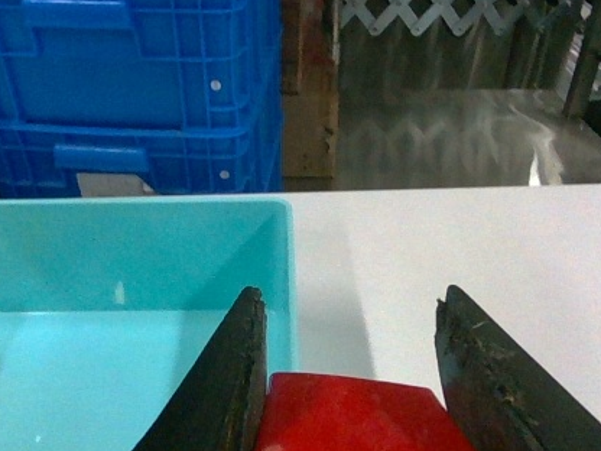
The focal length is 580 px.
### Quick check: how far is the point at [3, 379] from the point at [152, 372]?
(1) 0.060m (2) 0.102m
(2) 0.102m

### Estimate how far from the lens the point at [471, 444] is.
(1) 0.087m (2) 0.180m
(1) 0.087m

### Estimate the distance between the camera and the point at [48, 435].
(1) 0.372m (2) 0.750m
(1) 0.372m

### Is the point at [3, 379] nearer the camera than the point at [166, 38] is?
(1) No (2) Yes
(2) Yes

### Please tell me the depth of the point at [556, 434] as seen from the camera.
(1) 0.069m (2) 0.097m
(1) 0.069m

